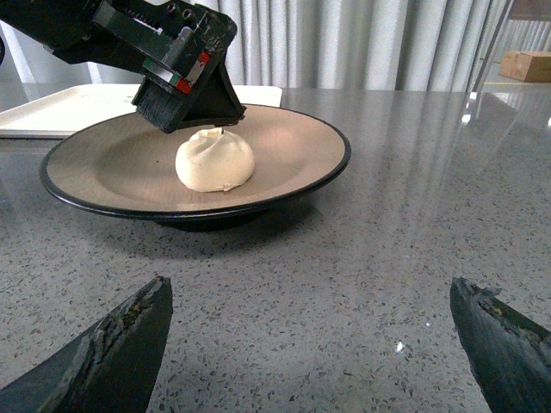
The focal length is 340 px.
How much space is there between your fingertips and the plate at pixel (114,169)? roughly 8.8 inches
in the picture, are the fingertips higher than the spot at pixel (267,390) yes
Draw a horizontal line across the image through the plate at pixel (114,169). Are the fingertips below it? yes
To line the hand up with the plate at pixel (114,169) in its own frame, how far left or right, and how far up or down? left: 5.4 inches, down: 1.5 inches
